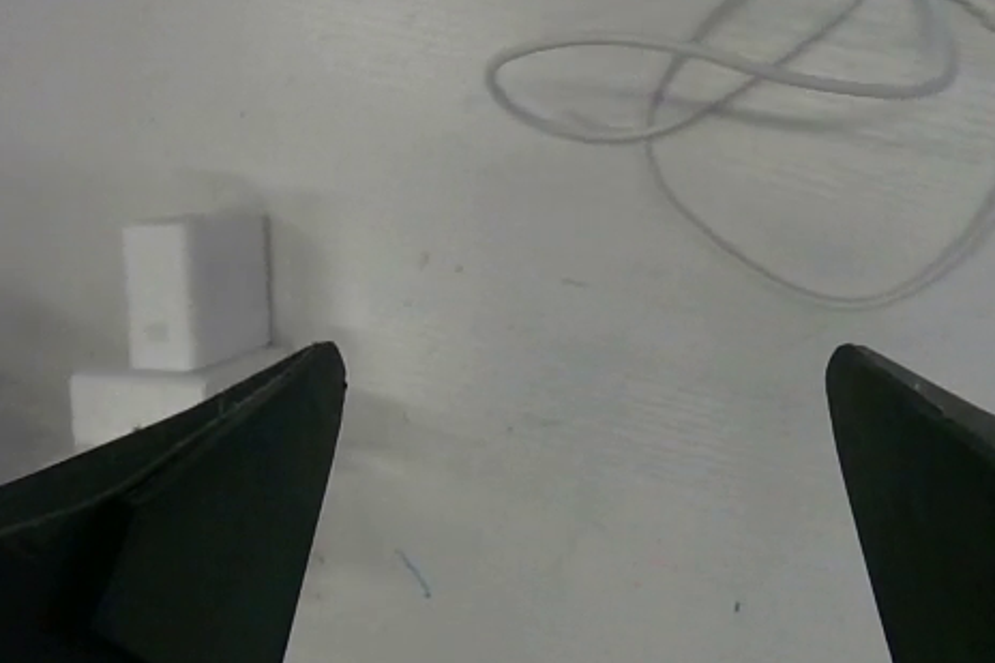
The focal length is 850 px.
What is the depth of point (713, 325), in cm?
32.3
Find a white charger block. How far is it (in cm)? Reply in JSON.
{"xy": [196, 267], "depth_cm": 31.3}
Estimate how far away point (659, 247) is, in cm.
32.4
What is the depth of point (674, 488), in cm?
33.2
